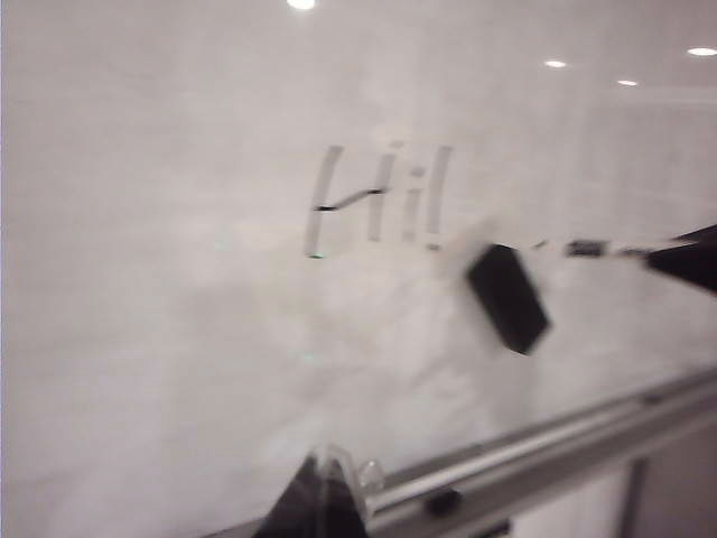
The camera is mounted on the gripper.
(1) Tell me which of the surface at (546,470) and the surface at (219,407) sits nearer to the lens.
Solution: surface at (219,407)
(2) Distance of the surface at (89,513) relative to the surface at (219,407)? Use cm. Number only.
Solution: 11
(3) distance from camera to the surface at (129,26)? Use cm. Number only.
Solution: 30
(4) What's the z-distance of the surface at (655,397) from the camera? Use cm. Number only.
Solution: 78
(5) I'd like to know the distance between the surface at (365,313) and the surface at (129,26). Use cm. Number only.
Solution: 27
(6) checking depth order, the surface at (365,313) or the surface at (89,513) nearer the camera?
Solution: surface at (89,513)
